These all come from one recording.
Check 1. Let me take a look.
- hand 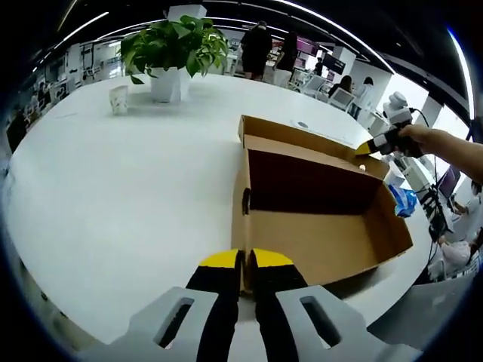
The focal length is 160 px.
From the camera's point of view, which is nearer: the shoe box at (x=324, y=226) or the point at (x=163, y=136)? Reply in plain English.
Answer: Closer: the shoe box at (x=324, y=226)
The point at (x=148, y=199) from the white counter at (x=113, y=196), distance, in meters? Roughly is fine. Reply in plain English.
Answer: Straight line: 0.07m.
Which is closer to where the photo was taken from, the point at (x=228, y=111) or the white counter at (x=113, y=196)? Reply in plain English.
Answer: Should be the white counter at (x=113, y=196).
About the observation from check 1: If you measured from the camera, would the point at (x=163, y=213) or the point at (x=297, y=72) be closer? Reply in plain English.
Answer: The point at (x=163, y=213) sits closer.
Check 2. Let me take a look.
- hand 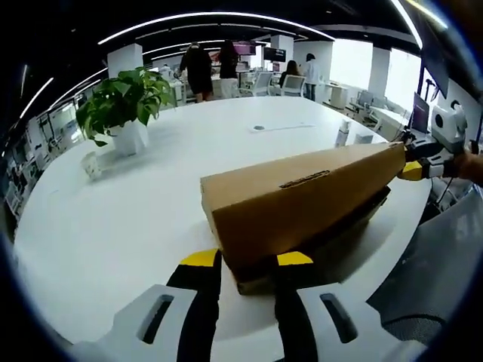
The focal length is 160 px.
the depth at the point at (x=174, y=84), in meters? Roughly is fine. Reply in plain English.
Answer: Roughly 2.56m.
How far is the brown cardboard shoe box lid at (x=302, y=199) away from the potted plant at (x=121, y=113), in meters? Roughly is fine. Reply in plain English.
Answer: I'd say 0.50m.
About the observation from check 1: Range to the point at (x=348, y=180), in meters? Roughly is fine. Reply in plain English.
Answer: The camera is 0.22m from the point at (x=348, y=180).
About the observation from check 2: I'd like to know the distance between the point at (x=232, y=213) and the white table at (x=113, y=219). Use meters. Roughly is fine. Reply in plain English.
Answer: That's roughly 0.35m.
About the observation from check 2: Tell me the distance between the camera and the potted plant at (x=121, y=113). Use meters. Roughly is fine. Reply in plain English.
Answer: It's 0.32m away.
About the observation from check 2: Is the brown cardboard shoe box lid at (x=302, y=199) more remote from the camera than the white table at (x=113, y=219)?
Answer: no
